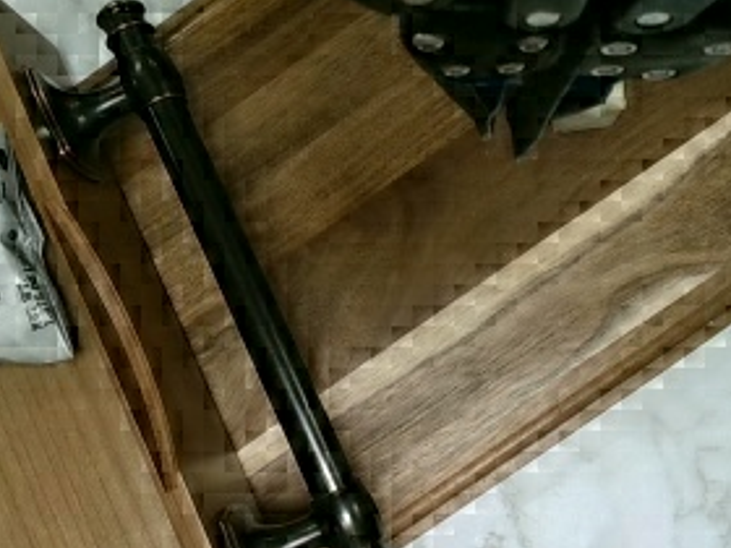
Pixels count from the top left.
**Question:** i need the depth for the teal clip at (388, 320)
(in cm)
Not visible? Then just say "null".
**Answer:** null

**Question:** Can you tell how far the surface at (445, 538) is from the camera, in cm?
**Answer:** 42.9 centimetres.

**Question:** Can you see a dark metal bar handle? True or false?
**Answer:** True.

